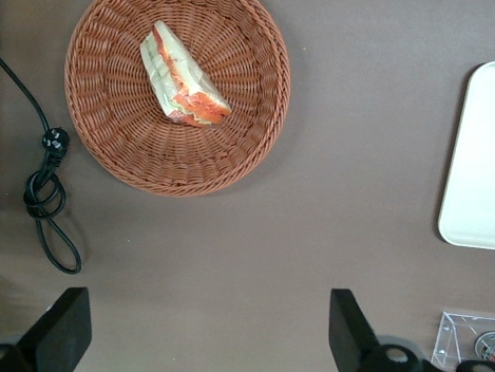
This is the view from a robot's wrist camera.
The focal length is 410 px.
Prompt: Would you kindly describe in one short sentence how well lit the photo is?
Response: The scene is lit well enough to see the objects clearly, with soft shadows.

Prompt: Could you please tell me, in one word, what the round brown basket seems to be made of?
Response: Wicker

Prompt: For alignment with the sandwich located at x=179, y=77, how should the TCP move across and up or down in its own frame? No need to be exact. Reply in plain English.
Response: Relative to where the gripper currently aims, the sandwich located at x=179, y=77 lies 6 centimetres left and 10 centimetres up.

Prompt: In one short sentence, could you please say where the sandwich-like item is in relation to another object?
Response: The sandwich-like item is in the round woven basket.

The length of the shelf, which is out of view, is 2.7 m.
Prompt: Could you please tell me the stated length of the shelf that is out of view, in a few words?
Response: 2.7 m

